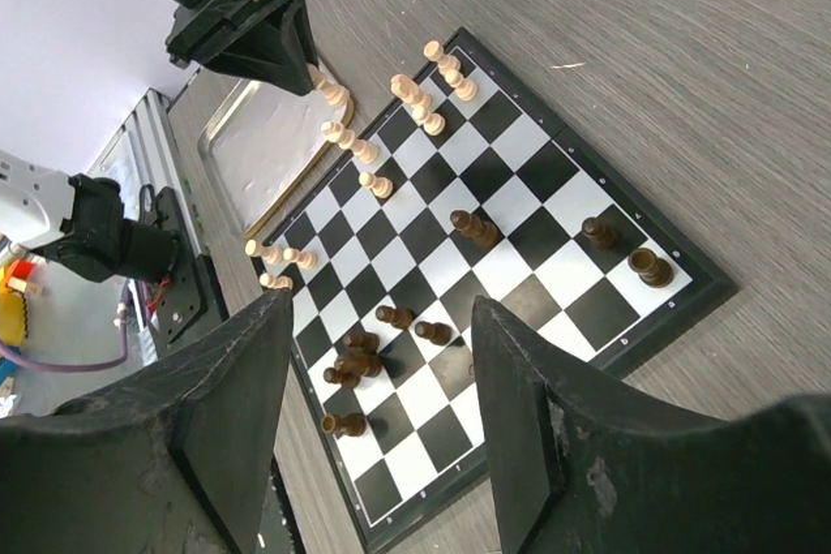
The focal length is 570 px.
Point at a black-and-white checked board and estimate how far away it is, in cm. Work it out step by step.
Location: (506, 168)
Endpoints: (326, 445), (598, 158)
Span in pixels = sqrt((598 - 326)**2 + (445 - 158)**2) = 395 px
Real span ~ 27.6 cm
Depth = focal length * real span / span in pixels = 570 * 27.6 / 395 = 39.8 cm
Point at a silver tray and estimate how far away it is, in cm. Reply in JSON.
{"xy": [261, 146], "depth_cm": 60.1}
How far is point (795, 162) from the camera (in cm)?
29.7
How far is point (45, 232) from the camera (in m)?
0.505
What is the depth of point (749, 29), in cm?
33.1
